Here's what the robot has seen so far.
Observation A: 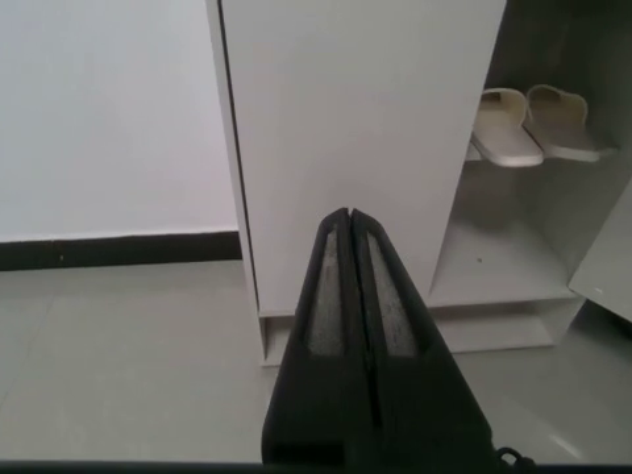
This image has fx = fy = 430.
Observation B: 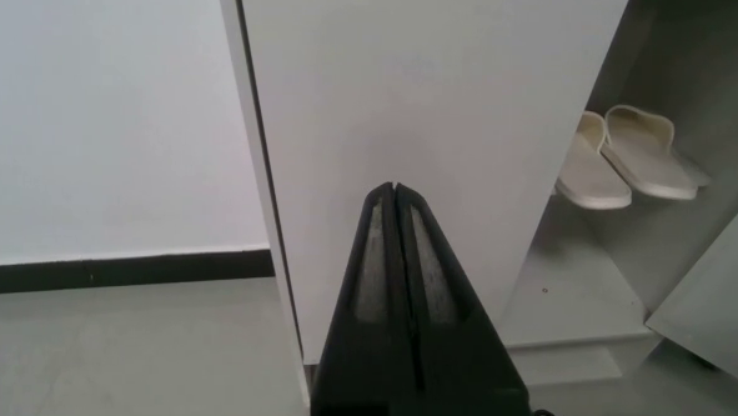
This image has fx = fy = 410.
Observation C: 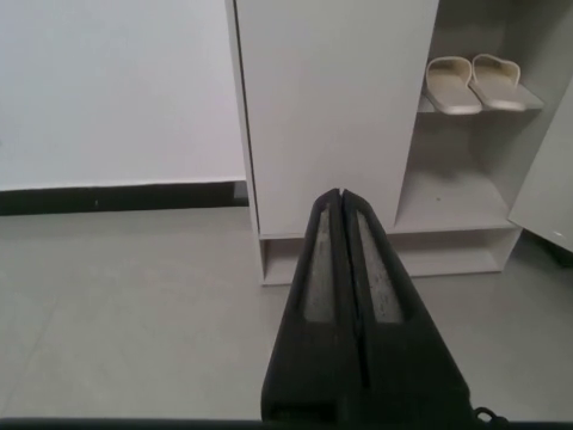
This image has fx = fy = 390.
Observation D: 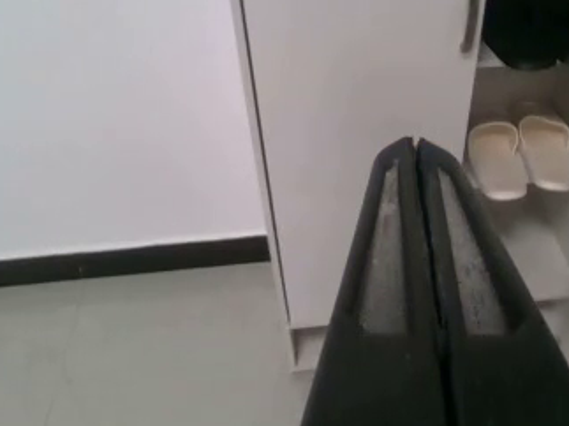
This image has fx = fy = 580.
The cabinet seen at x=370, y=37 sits 59.5 cm from the camera.
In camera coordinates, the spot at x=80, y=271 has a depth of 124.8 cm.
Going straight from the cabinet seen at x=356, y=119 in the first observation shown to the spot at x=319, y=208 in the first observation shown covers 11.5 cm.
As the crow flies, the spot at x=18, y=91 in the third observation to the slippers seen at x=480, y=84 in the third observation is 90.9 cm.
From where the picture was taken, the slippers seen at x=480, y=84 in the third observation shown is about 67.5 cm away.
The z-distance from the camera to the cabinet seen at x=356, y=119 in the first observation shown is 44.1 cm.
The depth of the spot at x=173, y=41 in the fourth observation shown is 91.6 cm.
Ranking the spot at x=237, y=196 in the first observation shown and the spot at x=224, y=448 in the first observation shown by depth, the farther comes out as the spot at x=224, y=448 in the first observation shown.
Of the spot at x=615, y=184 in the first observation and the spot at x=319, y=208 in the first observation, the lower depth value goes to the spot at x=319, y=208 in the first observation.
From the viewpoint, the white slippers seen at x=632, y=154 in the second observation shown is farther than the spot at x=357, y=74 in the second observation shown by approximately 21.7 cm.
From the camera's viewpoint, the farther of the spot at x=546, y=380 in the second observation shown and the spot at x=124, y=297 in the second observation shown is the spot at x=124, y=297 in the second observation shown.
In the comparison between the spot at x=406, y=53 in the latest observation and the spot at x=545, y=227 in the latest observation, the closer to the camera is the spot at x=406, y=53 in the latest observation.
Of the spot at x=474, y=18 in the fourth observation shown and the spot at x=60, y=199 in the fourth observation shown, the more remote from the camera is the spot at x=60, y=199 in the fourth observation shown.
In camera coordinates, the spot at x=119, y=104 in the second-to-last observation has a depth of 85.7 cm.
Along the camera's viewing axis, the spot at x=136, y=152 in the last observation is 106.1 cm out.
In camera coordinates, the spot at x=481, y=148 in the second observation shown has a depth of 32.7 cm.
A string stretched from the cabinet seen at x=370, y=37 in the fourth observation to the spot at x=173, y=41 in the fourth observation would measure 42.2 cm.
